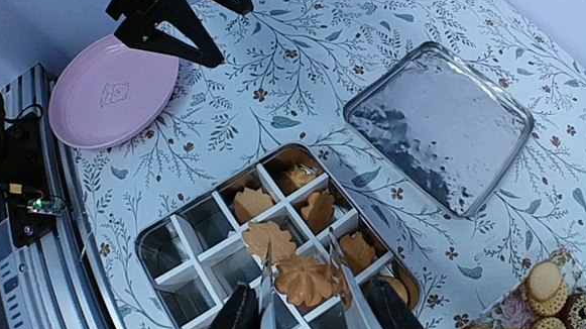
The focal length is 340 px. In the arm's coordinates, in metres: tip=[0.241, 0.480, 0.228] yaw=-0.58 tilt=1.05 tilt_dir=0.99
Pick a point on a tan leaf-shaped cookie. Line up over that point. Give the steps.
Tan leaf-shaped cookie: pixel (308, 283)
Spot straight below the gripper: (317, 317)
Error right in the image ≈ -0.006 m
Error up in the image ≈ 0.025 m
Image right, in the arm's axes = (cos(yaw), sin(yaw)) = (cos(-0.58), sin(-0.58)) = (0.836, -0.548)
Image up, in the arm's axes = (-sin(yaw), cos(yaw)) = (0.548, 0.836)
Move = error right × image right + error up × image up = -0.006 × (0.836, -0.548) + 0.025 × (0.548, 0.836) = (0.009, 0.024) m
New position = tip + move = (0.241, 0.480) + (0.009, 0.024) = (0.250, 0.504) m
Distance to move = √(0.009² + 0.024²) = 0.026 m
Lined up before moving (within 0.02 m)? 0.026 ≥ 0.02, so no
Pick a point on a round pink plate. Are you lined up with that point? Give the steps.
Round pink plate: pixel (111, 94)
Spot straight below the gripper: (317, 317)
Error right in the image ≈ -0.267 m
Error up in the image ≈ 0.259 m
Image right, in the arm's axes = (cos(yaw), sin(yaw)) = (cos(-0.58), sin(-0.58)) = (0.836, -0.548)
Image up, in the arm's axes = (-sin(yaw), cos(yaw)) = (0.548, 0.836)
Move = error right × image right + error up × image up = -0.267 × (0.836, -0.548) + 0.259 × (0.548, 0.836) = (-0.081, 0.363) m
New position = tip + move = (0.241, 0.480) + (-0.081, 0.363) = (0.160, 0.843) m
Distance to move = √((-0.081)² + 0.363²) = 0.372 m
Lined up (within 0.02 m)? 0.372 ≥ 0.02, so no
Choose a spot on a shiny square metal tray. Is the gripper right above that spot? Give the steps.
Shiny square metal tray: pixel (438, 128)
Spot straight below the gripper: (317, 317)
Error right in the image ≈ 0.144 m
Error up in the image ≈ 0.193 m
Image right, in the arm's axes = (cos(yaw), sin(yaw)) = (cos(-0.58), sin(-0.58)) = (0.836, -0.548)
Image up, in the arm's axes = (-sin(yaw), cos(yaw)) = (0.548, 0.836)
Move = error right × image right + error up × image up = 0.144 × (0.836, -0.548) + 0.193 × (0.548, 0.836) = (0.226, 0.082) m
New position = tip + move = (0.241, 0.480) + (0.226, 0.082) = (0.467, 0.562) m
Distance to move = √(0.226² + 0.082²) = 0.240 m
Lined up (within 0.02 m)? 0.240 ≥ 0.02, so no
